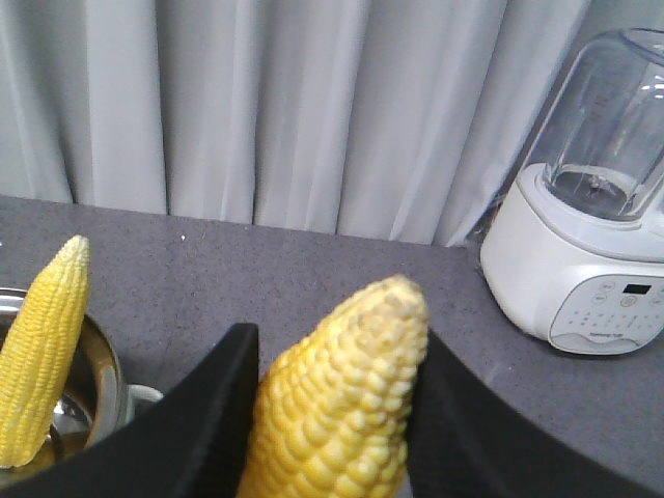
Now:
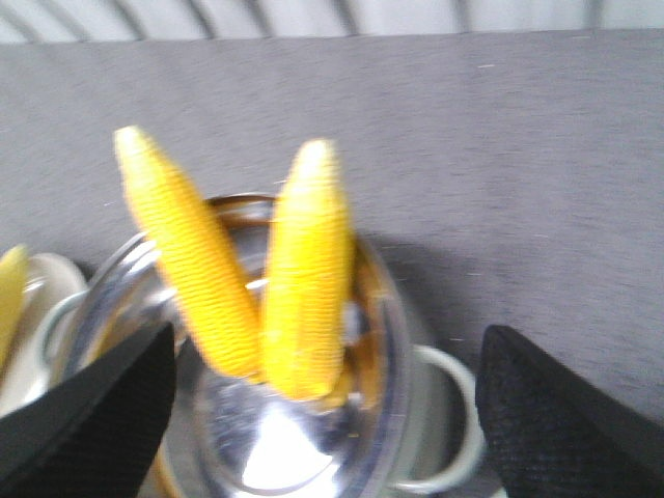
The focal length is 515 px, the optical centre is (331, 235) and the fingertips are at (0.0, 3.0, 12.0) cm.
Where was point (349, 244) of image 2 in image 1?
[81, 316]
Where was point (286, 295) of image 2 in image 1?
[22, 350]
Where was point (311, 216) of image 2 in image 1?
[58, 287]
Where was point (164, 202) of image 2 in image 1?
out of view
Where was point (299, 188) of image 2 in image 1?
[54, 266]
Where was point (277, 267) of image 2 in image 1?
[19, 327]
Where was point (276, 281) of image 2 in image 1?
[15, 339]
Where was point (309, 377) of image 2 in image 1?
[22, 436]
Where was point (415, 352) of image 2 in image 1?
[129, 385]
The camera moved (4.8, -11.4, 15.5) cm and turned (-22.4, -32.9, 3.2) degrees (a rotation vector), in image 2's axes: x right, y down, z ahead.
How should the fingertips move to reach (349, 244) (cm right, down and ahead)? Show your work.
Match in image 1: (81, 316)
Lens distortion: small
With the camera's turn undone = (81, 316) rotated by (22.4, 32.9, -3.2) degrees = (395, 113)
Disparity in y = 113 − 244 = -131 px
Pixels from centre = 113 − 235 = -122 px
Depth = (focal length × move down − pixels from centre × move ahead) ÷ disparity = (515 × (-11.4) − (-122) × 15.5) ÷ (-131) = (-5871 − (-1891)) ÷ (-131) = -3980 ÷ (-131) = 30.4 cm
Right of the camera = (x − centre x) × depth ÷ focal length = (349 − 331) × 30.4 ÷ 515 = 1.1 cm
Down from the camera = (y − centre y) × depth ÷ focal length = (244 − 235) × 30.4 ÷ 515 = 0.5 cm
From the fingertips = (right, down, depth) − fingertips = (1.1, 0.5, 30.4) − (0.0, 3.0, 12.0) = (1.1, -2.5, 18.4) cm
Between the fingers? no
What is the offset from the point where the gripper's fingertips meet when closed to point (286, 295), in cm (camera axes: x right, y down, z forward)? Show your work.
Match in image 1: (22, 350)
Lens distortion: small
With the camera's turn undone = (22, 350) rotated by (22.4, 32.9, -3.2) degrees = (353, 146)
Disparity in y = 146 − 295 = -149 px
Pixels from centre = 146 − 235 = -89 px
Depth = (focal length × move down − pixels from centre × move ahead) ÷ disparity = (515 × (-11.4) − (-89) × 15.5) ÷ (-149) = (-5871 − (-1379.5)) ÷ (-149) = -4491.5 ÷ (-149) = 30.1 cm
Right of the camera = (x − centre x) × depth ÷ focal length = (286 − 331) × 30.1 ÷ 515 = -2.6 cm
Down from the camera = (y − centre y) × depth ÷ focal length = (295 − 235) × 30.1 ÷ 515 = 3.5 cm
From the fingertips = (right, down, depth) − fingertips = (-2.6, 3.5, 30.1) − (0.0, 3.0, 12.0) = (-2.6, 0.5, 18.1) cm
Between the fingers? no
